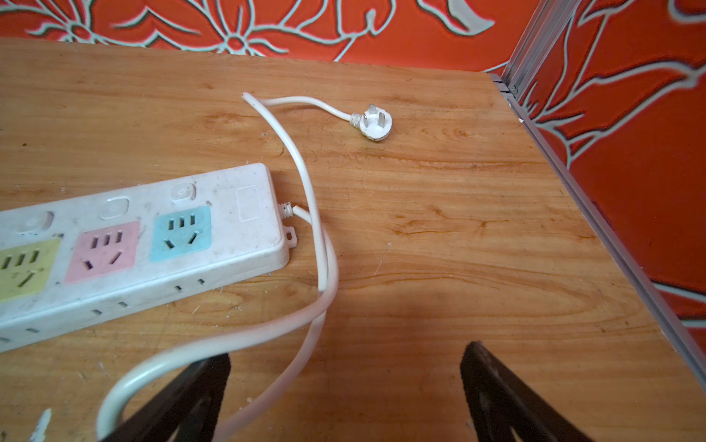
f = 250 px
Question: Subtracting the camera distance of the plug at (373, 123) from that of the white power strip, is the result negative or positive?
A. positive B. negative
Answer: B

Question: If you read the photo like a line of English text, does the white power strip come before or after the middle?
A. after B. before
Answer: B

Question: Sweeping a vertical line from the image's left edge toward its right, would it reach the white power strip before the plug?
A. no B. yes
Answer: B

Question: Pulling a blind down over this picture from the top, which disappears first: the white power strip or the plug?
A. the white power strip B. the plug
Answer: B

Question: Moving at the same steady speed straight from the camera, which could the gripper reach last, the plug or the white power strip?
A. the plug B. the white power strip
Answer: A

